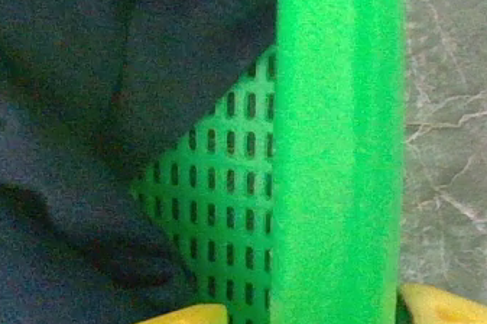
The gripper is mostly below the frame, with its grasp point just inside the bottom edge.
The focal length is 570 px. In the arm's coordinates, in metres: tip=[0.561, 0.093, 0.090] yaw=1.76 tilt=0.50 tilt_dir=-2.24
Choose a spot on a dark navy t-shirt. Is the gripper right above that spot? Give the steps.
Dark navy t-shirt: at (5, 45)
Going straight down, the gripper lands at: (307, 314)
Gap right in the image ≈ -0.096 m
Gap up in the image ≈ 0.047 m
Image right, in the arm's axes = (cos(yaw), sin(yaw)) = (cos(1.76), sin(1.76)) = (-0.188, 0.982)
Image up, in the arm's axes = (-sin(yaw), cos(yaw)) = (-0.982, -0.188)
Move = gap right × image right + gap up × image up = -0.096 × (-0.188, 0.982) + 0.047 × (-0.982, -0.188) = (-0.028, -0.103) m
Target = tip + move = (0.561, 0.093) + (-0.028, -0.103) = (0.533, -0.010) m
Distance to move = √((-0.028)² + (-0.103)²) = 0.107 m
Lined up (within 0.02 m)? 0.107 ≥ 0.02, so no
